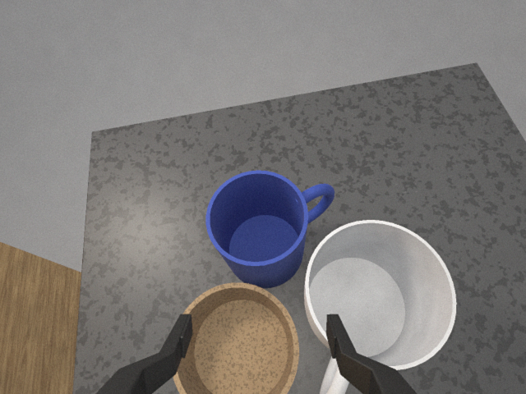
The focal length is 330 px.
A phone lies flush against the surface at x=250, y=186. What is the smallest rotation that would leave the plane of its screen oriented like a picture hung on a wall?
roughly 0°
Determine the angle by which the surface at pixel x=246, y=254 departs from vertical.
roughly 90°
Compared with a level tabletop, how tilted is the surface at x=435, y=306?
roughly 89°
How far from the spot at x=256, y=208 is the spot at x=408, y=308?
roughly 16.5 centimeters
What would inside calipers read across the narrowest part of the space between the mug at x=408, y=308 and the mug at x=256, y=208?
roughly 1.2 centimeters
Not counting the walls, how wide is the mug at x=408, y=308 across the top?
roughly 9.4 centimeters
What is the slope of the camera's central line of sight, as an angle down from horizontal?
roughly 65°
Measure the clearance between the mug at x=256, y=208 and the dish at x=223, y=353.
roughly 0.4 centimeters
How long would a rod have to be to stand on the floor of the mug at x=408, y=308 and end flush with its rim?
roughly 8.7 centimeters
